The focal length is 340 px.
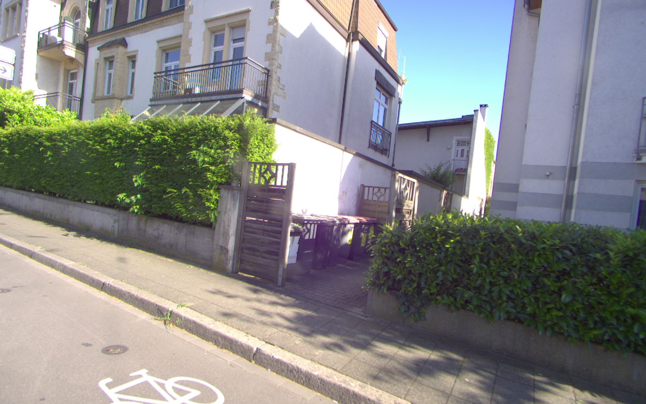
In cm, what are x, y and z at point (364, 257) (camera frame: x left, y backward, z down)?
(-108, -896, 139)

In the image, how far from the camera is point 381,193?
30.7 feet

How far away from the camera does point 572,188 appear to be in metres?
7.52

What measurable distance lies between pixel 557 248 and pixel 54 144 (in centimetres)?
1097

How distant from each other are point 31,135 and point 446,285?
11408 millimetres

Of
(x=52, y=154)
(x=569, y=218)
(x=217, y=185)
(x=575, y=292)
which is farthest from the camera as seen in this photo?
(x=52, y=154)

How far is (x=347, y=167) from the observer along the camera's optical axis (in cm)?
895

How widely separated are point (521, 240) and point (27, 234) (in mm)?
9363

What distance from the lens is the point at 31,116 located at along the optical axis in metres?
11.8

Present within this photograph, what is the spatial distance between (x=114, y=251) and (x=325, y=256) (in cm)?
410

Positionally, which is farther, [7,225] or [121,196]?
[7,225]

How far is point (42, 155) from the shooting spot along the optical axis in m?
9.38

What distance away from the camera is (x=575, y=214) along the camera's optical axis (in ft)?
22.7

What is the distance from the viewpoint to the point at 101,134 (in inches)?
307

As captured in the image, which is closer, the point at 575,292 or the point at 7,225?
the point at 575,292

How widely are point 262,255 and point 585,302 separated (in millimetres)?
4120

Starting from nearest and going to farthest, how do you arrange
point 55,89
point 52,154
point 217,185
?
point 217,185
point 52,154
point 55,89

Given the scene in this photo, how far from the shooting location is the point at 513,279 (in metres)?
3.56

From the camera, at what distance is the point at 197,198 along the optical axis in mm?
6101

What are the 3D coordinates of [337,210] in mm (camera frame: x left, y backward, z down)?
(-364, -8678, 216)

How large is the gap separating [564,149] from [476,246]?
18.3 ft

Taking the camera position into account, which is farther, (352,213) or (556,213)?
(352,213)

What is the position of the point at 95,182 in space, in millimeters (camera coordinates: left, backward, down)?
(5265, -7909, -435)
